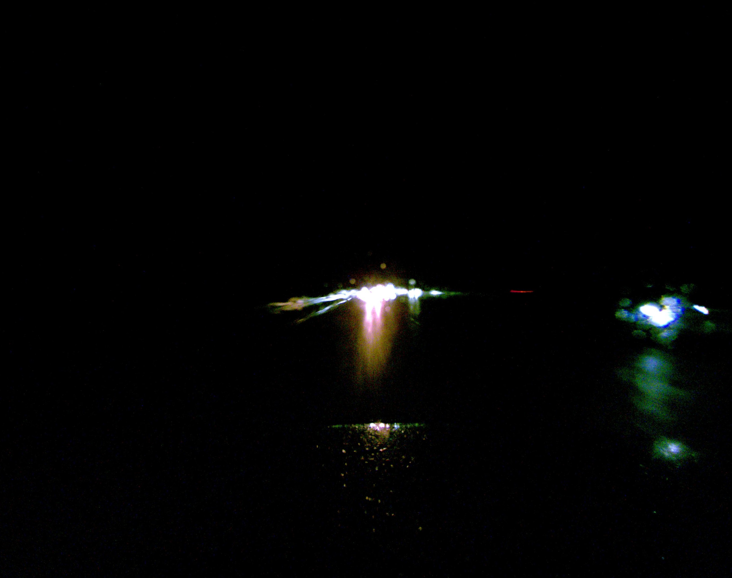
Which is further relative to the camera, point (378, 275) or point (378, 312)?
point (378, 312)

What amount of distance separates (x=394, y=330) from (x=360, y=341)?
229 cm

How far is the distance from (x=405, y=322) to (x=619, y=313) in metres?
7.69

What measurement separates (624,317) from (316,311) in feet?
57.9

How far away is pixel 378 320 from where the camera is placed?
45.3ft

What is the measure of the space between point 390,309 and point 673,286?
43.1 metres

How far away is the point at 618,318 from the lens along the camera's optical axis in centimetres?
827

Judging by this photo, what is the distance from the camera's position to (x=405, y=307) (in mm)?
22180

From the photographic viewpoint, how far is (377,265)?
3.15 meters

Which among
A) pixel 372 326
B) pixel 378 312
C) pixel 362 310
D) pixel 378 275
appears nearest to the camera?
pixel 378 275

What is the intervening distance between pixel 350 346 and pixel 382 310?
468 inches

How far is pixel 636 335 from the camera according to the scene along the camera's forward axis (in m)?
7.84

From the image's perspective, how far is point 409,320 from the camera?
13.5 m

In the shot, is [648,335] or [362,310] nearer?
[648,335]

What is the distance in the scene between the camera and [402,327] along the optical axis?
11.0 meters

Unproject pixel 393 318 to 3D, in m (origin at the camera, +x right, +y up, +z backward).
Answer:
(1.46, -1.49, -14.35)

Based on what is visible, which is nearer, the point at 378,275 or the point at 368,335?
the point at 378,275

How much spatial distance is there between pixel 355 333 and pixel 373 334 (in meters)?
0.74

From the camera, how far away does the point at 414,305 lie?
78.3 ft

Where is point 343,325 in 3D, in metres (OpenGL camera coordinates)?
(-1.14, -1.61, -12.29)

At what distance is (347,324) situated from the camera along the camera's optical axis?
1266 cm

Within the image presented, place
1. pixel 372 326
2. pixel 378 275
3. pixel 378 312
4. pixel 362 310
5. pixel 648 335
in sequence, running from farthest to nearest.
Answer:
1. pixel 362 310
2. pixel 378 312
3. pixel 372 326
4. pixel 648 335
5. pixel 378 275

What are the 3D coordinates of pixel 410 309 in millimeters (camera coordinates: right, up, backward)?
(3362, -1355, -20142)
